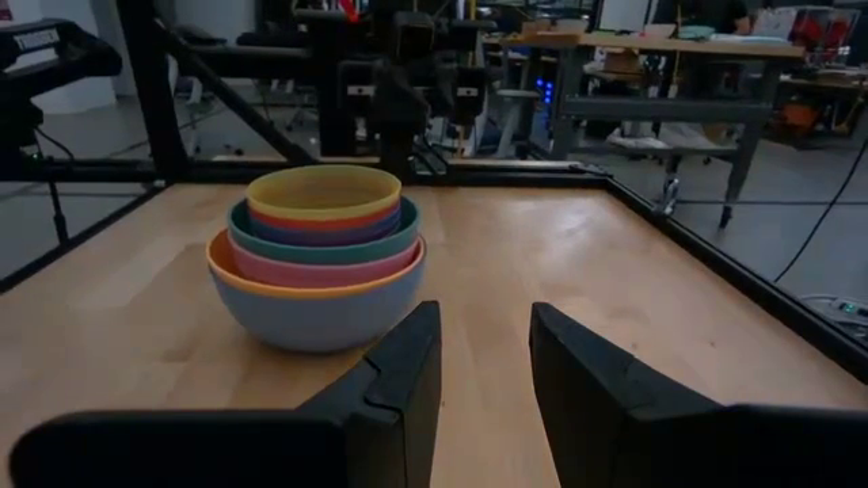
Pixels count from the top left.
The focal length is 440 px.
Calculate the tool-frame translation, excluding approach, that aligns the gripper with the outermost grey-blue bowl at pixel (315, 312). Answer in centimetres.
Move the gripper 9.5 centimetres to the left and 9.3 centimetres down.
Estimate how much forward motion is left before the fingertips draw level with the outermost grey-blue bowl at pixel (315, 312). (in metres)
Approximately 0.172 metres.
